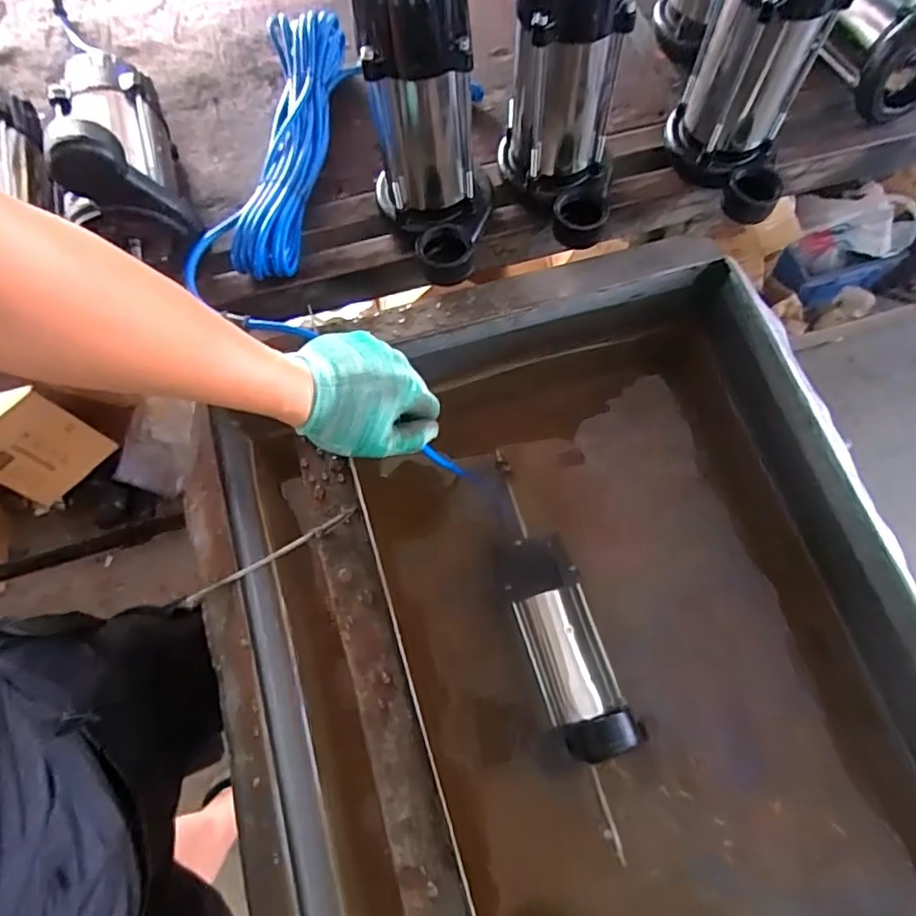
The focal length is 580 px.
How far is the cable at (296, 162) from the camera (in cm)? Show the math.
Opposite edges: (312, 10), (265, 282)
Actual size ≈ 30.2 cm
Size in pixels = √((312 - 265)² + (282 - 10)²) = 276 px
Depth = focal length × actual size / size in pixels = 580 × 30.2 / 276 = 63.5 cm
